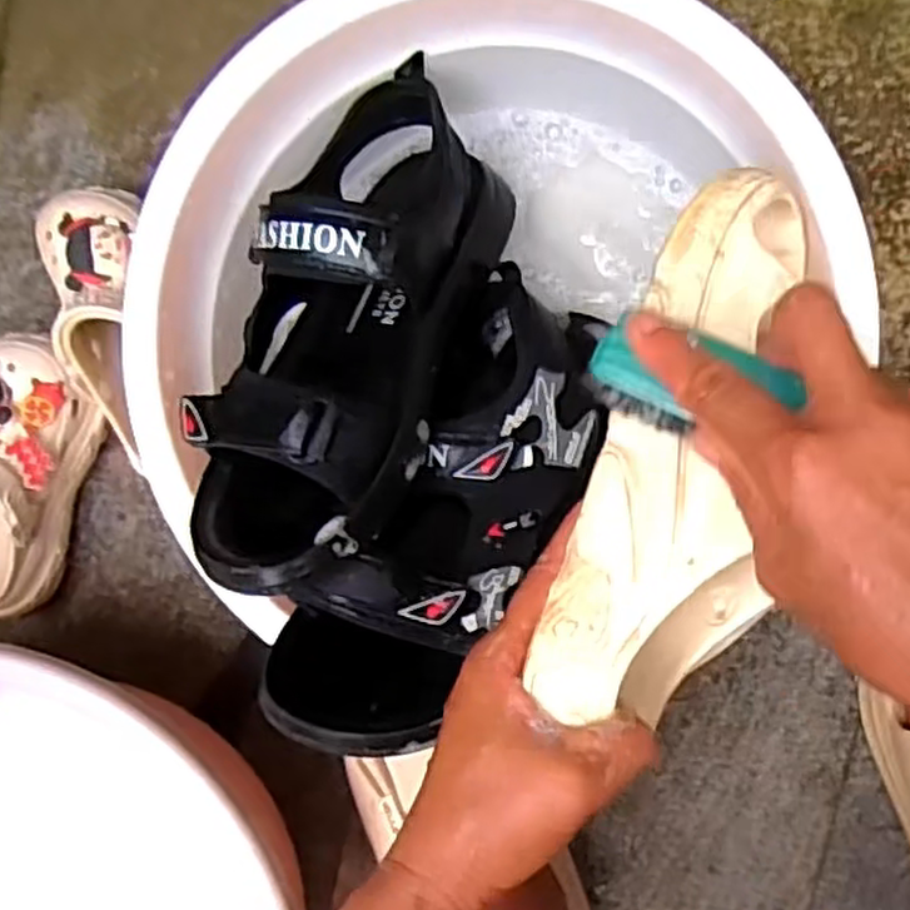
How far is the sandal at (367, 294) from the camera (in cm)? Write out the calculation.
Edge pixels: (423, 62), (210, 577)
Actual size ≈ 27.0 cm
Size in the image = √((423 - 210)² + (577 - 62)²) = 557 px
Focal length ≈ 900 px
Distance from the camera = focal length × actual size / size in the image = 900 × 27.0 / 557 = 43.6 cm
